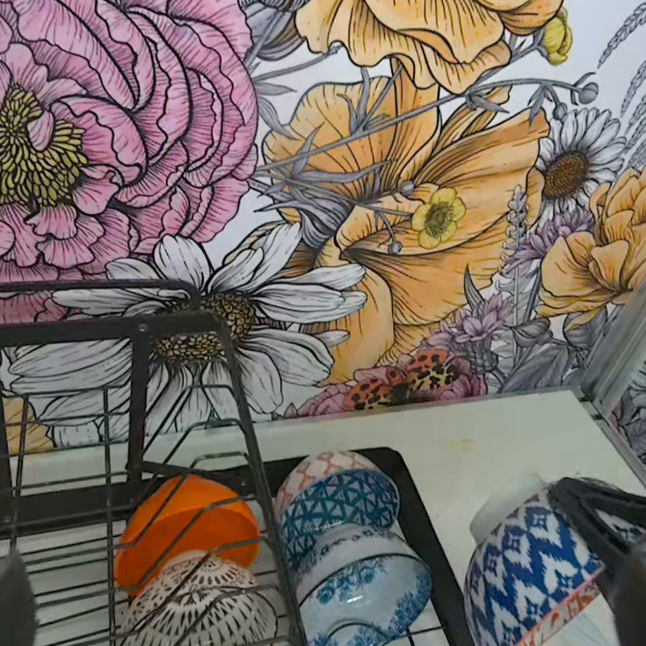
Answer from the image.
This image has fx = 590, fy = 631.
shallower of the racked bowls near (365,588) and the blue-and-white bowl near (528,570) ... blue-and-white bowl
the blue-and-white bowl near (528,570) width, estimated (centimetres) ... 6.6
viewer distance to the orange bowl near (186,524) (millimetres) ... 449
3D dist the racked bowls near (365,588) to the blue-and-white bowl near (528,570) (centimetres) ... 28.3
